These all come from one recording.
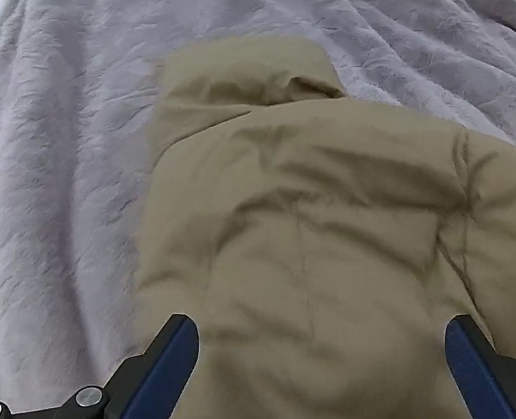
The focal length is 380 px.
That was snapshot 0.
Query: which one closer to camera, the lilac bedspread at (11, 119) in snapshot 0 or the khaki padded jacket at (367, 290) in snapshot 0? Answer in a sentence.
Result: The khaki padded jacket is closer.
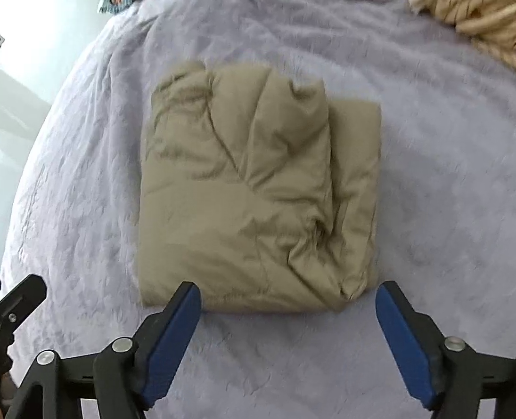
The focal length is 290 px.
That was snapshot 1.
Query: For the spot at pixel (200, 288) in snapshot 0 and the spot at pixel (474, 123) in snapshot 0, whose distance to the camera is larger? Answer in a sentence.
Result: The spot at pixel (474, 123) in snapshot 0 is deeper.
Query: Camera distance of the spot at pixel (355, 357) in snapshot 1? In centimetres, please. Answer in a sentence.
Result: It's roughly 27.6 cm from the lens.
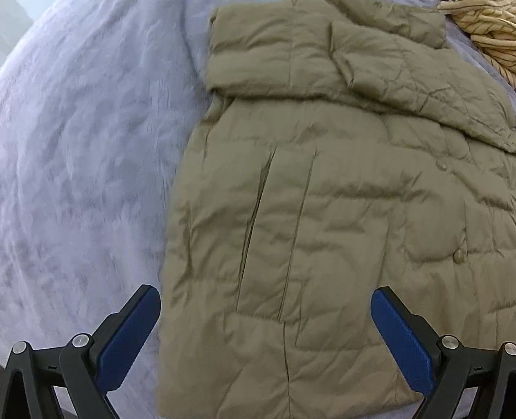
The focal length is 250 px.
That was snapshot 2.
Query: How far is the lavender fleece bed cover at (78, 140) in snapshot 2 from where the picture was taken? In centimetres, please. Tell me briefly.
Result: Looks like 25.7 cm.
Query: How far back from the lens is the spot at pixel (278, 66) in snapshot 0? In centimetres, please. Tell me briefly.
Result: Approximately 17.3 cm.
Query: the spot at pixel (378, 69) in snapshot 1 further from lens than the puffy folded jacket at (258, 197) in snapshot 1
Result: yes
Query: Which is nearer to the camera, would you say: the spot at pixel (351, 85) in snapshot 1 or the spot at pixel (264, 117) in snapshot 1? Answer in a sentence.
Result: Pretty sure it's the spot at pixel (264, 117) in snapshot 1.
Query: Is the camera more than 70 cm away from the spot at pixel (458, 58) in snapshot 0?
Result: no
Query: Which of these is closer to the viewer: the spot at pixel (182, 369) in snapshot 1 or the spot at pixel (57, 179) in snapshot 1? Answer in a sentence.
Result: That would be the spot at pixel (182, 369) in snapshot 1.
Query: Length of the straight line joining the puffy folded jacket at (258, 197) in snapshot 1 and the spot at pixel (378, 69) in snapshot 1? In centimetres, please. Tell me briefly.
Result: approx 32.7 cm
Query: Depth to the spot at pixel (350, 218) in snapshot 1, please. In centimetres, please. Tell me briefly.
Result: Roughly 26.9 cm from the viewpoint.
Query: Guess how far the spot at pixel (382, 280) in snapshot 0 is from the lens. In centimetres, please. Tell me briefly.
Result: Looks like 12.3 cm.
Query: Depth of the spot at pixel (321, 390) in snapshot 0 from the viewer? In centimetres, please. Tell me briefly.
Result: Estimated at 10.7 cm.
